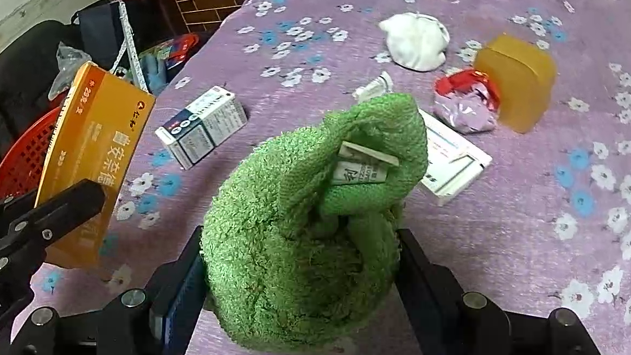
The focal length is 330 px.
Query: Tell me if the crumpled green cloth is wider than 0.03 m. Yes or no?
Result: Yes
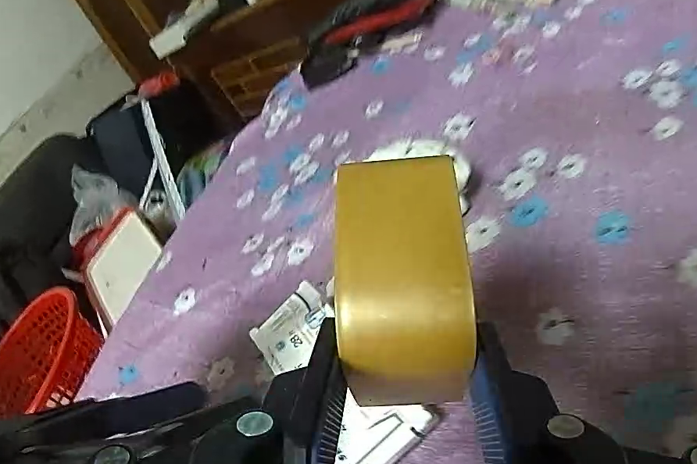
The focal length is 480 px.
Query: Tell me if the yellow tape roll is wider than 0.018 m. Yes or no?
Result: Yes
